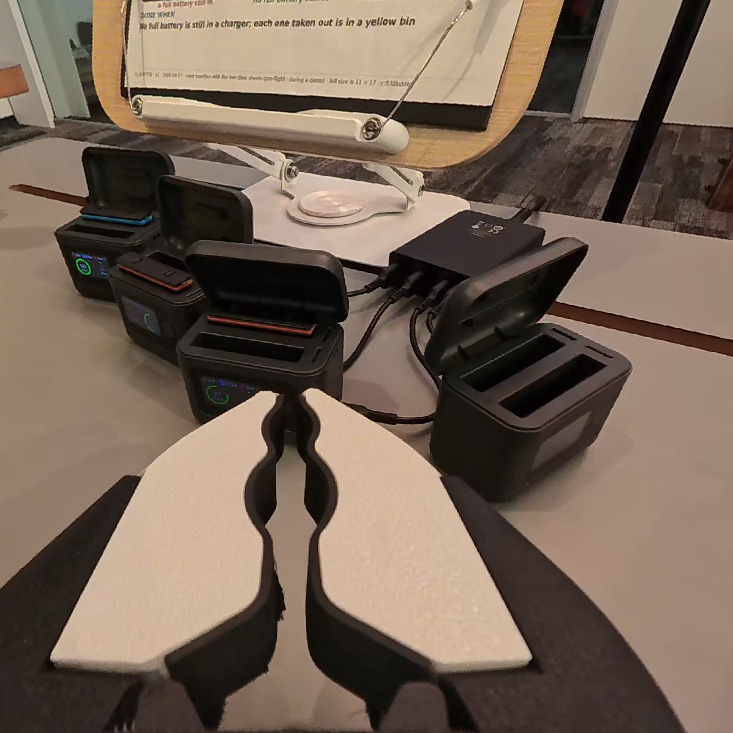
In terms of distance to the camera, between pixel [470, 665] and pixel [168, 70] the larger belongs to pixel [168, 70].
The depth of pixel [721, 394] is 29.8 centimeters.
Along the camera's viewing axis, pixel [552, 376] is 22.8 centimeters out.
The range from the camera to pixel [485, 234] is 39.5 centimeters.
